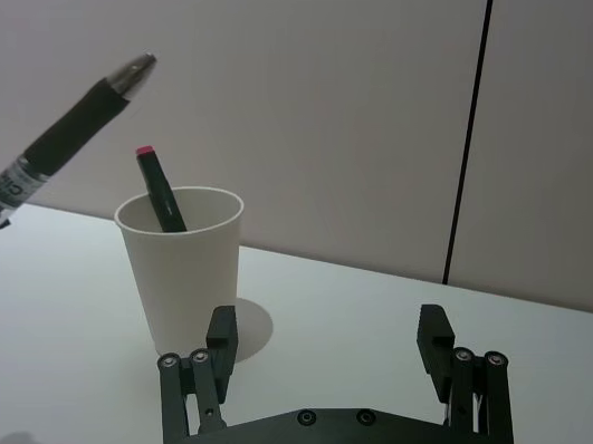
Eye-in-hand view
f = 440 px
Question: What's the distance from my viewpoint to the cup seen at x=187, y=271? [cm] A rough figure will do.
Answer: 29

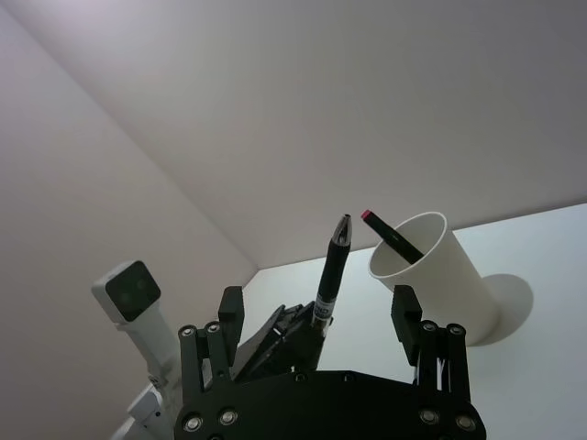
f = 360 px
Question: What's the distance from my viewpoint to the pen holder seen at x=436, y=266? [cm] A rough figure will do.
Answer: 31

